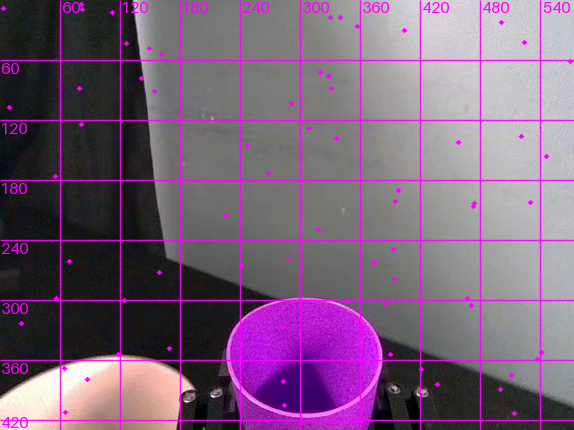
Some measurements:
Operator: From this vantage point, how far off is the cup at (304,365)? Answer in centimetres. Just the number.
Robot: 16.6
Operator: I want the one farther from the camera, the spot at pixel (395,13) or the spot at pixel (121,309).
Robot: spot at pixel (395,13)
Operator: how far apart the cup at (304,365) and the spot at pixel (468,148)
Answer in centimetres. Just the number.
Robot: 56.0
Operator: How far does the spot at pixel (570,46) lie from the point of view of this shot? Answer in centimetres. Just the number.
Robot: 53.3
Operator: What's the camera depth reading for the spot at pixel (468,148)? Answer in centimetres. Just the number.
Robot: 62.2
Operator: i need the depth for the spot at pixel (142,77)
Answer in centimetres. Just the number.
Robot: 80.2
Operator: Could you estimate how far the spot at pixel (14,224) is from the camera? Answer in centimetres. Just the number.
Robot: 67.4
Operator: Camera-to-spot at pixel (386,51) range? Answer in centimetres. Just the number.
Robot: 64.4
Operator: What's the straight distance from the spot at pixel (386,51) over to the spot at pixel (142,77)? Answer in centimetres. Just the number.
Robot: 49.0
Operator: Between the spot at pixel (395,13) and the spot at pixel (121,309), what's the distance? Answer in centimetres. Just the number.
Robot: 59.4
